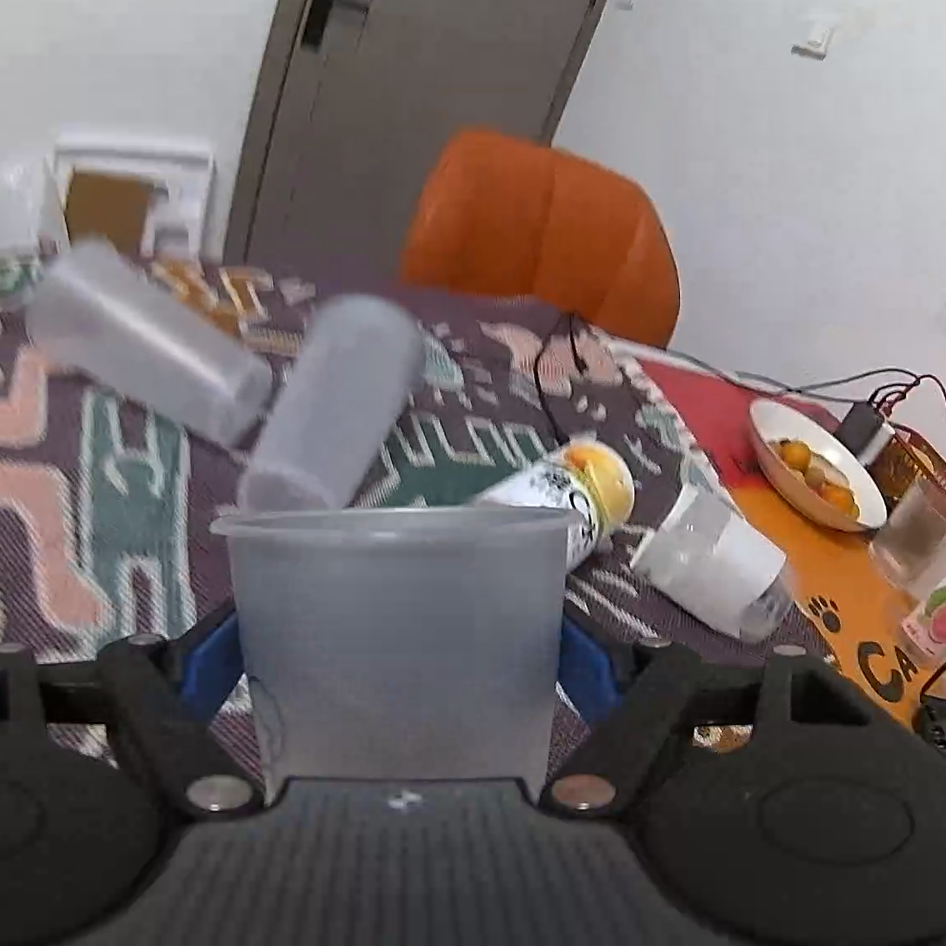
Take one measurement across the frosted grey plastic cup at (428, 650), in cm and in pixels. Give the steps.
Actual size ≈ 6.2 cm
Opposite edges: (243, 654), (557, 648)
Size in pixels = √((557 - 243)² + (654 - 648)²) = 314 px
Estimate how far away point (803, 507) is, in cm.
50.5
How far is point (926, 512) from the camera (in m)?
0.442
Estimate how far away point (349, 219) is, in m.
1.667
